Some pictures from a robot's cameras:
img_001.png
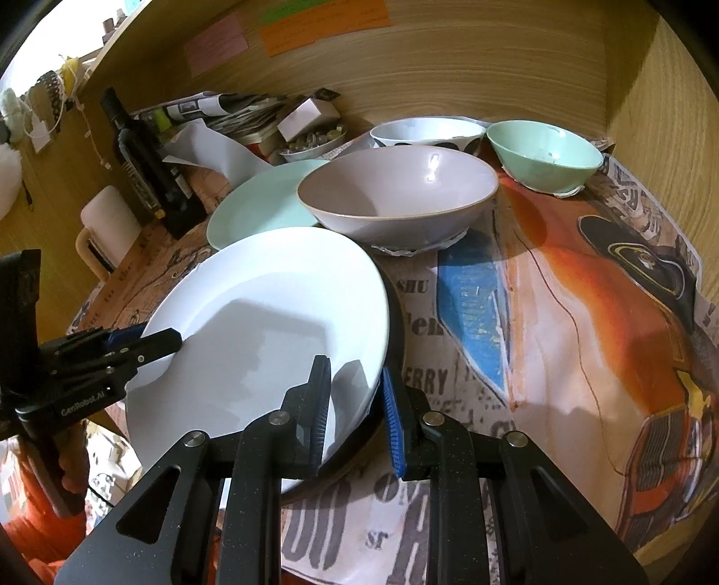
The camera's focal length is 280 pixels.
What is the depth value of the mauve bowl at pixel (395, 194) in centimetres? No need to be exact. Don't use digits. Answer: twenty-six centimetres
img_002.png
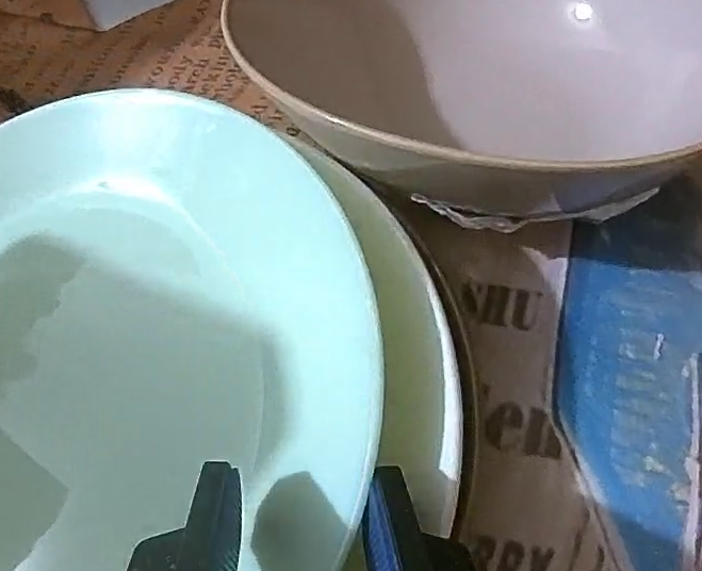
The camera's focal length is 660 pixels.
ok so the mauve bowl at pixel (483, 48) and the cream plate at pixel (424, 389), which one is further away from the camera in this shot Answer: the mauve bowl
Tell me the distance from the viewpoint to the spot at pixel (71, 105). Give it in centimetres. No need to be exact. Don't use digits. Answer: eighteen centimetres
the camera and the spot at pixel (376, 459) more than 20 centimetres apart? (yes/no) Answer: no
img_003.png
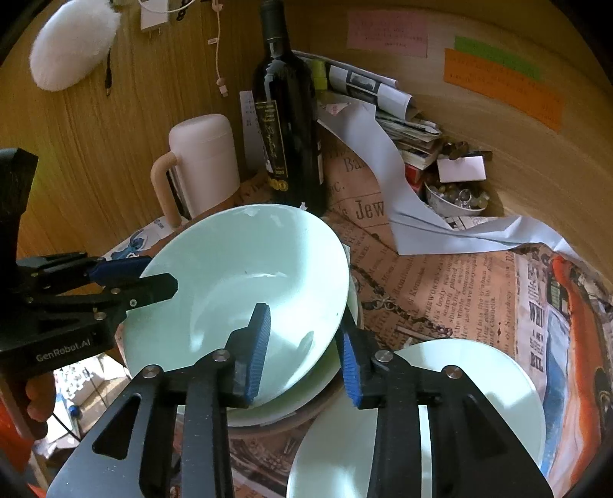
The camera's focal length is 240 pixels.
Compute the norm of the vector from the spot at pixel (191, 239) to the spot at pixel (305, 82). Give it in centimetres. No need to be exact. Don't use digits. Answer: twenty centimetres
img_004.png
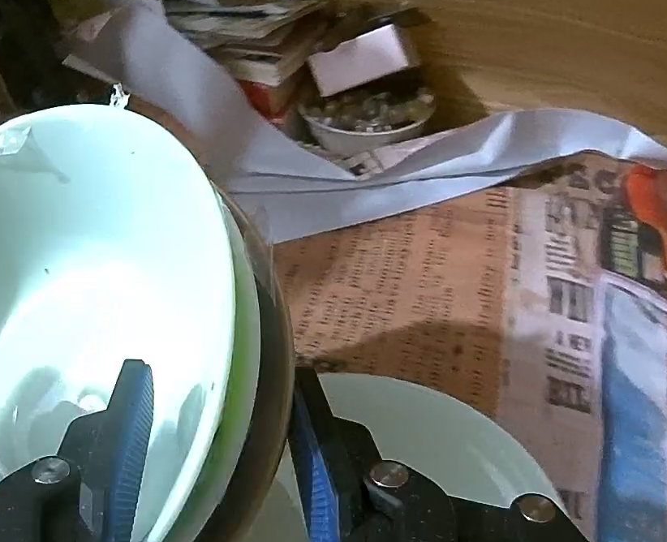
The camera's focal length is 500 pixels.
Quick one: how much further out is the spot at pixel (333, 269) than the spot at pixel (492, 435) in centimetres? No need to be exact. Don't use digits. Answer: twelve centimetres
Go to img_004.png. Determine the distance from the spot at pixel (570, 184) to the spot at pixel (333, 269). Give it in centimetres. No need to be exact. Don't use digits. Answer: twenty-two centimetres
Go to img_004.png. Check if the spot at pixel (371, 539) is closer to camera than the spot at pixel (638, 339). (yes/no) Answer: yes
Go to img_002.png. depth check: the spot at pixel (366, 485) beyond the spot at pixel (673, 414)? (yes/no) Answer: no
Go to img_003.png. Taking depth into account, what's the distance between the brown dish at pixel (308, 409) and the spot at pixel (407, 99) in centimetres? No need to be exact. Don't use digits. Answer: thirty-one centimetres
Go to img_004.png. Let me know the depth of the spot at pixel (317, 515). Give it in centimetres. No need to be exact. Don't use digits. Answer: eight centimetres
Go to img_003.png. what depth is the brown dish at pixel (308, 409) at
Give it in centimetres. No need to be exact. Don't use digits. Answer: eleven centimetres
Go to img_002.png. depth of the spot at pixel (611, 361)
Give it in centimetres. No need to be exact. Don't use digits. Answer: sixteen centimetres
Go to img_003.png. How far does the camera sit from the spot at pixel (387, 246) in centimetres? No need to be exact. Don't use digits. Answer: twenty-six centimetres
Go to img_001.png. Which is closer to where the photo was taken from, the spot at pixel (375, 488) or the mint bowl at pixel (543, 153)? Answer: the spot at pixel (375, 488)
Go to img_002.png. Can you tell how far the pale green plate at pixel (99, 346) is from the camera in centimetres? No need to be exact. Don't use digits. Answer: sixteen centimetres
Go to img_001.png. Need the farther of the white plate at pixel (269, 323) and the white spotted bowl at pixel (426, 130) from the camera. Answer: the white spotted bowl
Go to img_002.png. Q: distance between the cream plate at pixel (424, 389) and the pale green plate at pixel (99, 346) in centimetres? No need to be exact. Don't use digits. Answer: nine centimetres
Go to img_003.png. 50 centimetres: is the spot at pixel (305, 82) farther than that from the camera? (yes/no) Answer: no
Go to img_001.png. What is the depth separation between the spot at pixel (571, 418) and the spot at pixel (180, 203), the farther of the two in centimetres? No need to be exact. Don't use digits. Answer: twenty-five centimetres
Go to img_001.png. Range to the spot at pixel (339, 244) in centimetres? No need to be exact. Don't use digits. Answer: seventeen centimetres
